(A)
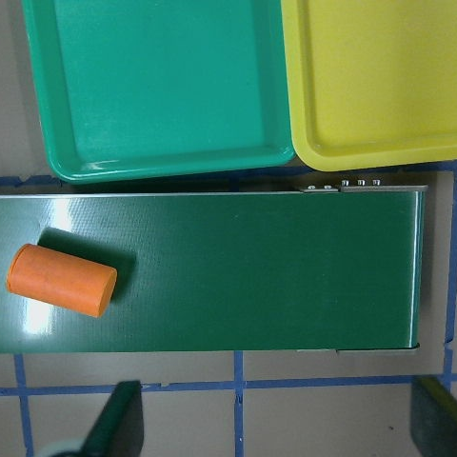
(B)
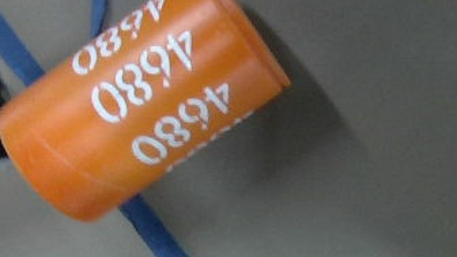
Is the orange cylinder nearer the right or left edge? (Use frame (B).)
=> left
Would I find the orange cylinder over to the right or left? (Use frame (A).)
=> left
